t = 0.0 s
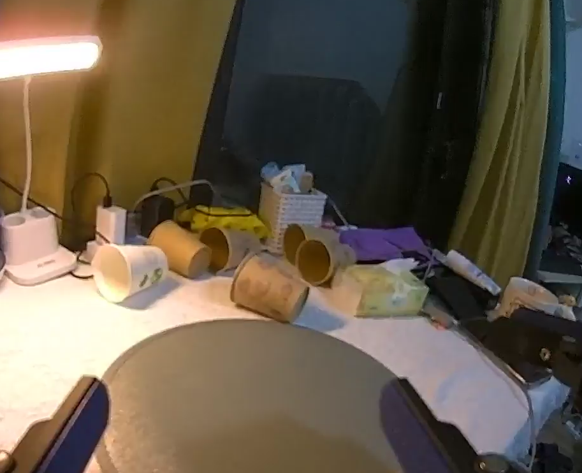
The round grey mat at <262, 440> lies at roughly 28.5 centimeters from the camera.
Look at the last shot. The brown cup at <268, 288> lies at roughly 47.6 centimeters from the camera.
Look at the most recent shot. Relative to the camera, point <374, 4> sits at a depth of 103.7 centimeters.
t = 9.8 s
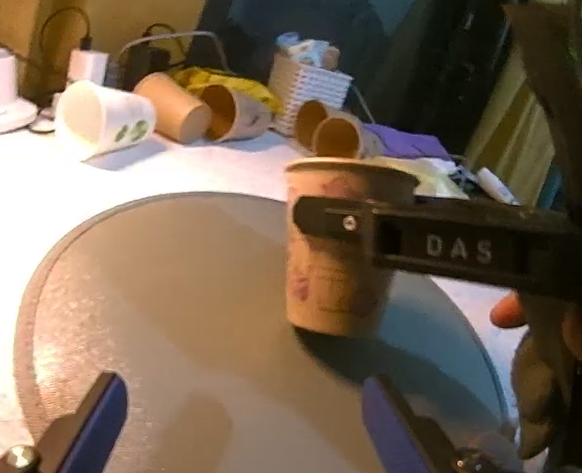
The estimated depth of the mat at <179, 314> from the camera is 19.8 centimeters.
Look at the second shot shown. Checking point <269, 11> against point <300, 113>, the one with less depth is point <300, 113>.
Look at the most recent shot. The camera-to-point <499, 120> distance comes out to 103.8 centimeters.
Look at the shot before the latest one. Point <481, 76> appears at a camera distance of 114.0 centimeters.
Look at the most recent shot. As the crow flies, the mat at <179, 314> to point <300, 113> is 43.4 centimeters.
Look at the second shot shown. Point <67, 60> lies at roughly 38.1 centimeters from the camera.
